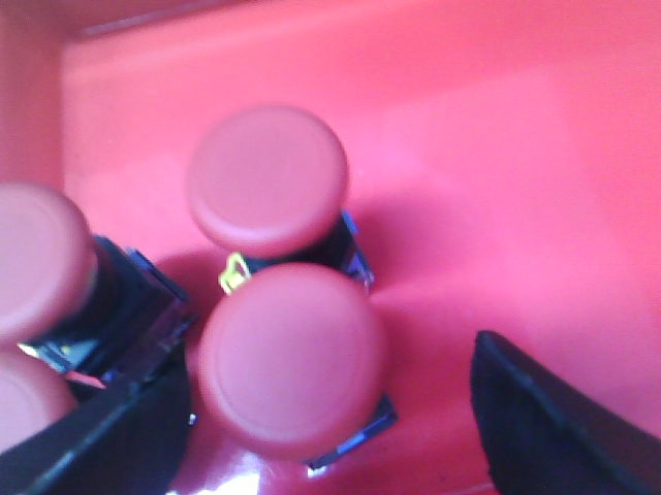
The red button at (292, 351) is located 0.019 m from the end effector's fingertips.
